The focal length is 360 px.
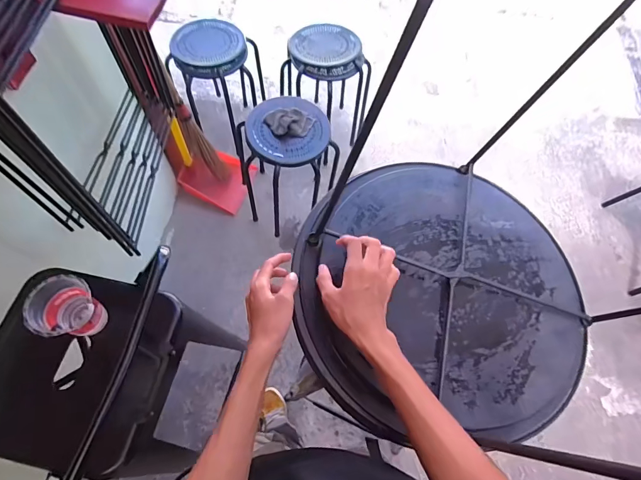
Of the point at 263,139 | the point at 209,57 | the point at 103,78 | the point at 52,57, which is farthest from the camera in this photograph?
the point at 209,57

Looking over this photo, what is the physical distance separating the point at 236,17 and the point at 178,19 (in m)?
0.364

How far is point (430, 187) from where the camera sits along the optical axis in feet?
2.109

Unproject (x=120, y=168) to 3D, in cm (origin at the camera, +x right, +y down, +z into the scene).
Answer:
(-50.0, -17.9, 88.4)

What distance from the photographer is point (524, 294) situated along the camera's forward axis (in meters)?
0.578

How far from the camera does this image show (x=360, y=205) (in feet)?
1.992

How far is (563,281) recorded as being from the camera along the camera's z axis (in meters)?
0.608

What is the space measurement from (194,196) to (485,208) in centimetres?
126.2

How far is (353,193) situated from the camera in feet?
2.026

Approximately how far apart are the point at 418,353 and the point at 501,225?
0.898 feet

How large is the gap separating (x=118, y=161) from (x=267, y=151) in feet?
1.465

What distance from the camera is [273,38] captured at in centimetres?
227.6

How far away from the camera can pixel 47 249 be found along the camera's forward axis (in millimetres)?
851

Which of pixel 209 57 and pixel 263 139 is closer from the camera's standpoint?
pixel 263 139

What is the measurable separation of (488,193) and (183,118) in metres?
1.050

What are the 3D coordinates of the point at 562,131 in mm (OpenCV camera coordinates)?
(1257, -566, 1946)

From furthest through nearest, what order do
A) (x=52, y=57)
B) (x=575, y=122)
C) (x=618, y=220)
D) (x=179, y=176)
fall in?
(x=575, y=122) → (x=618, y=220) → (x=179, y=176) → (x=52, y=57)

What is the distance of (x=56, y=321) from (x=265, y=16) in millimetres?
2453

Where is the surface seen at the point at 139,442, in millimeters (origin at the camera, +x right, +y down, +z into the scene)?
(-291, 325, 570)

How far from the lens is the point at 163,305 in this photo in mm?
640

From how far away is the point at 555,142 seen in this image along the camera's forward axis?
1.905 metres

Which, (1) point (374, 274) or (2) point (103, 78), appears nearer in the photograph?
(1) point (374, 274)

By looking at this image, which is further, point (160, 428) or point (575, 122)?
point (575, 122)
